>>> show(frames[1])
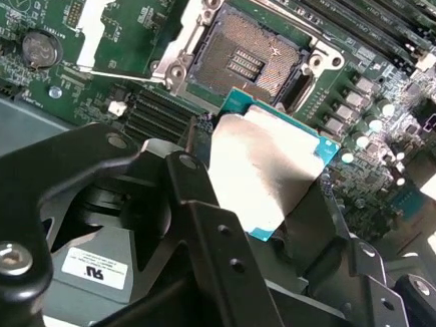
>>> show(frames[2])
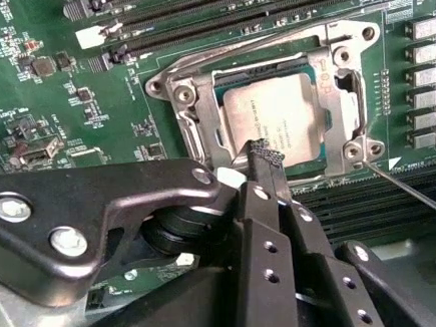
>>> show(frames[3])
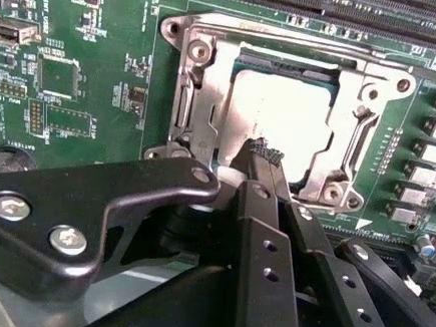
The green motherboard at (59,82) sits 173 millimetres from the camera.
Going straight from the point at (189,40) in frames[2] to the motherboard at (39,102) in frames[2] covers 76 millimetres.
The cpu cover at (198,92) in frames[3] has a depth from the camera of 161 millimetres.
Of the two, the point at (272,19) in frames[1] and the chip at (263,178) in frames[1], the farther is the point at (272,19) in frames[1].
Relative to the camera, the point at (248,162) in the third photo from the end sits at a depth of 146 millimetres.
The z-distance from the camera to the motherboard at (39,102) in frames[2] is 185 millimetres.
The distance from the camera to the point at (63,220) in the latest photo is 75 millimetres.
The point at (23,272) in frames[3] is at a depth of 67 millimetres.
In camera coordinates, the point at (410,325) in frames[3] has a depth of 95 millimetres.
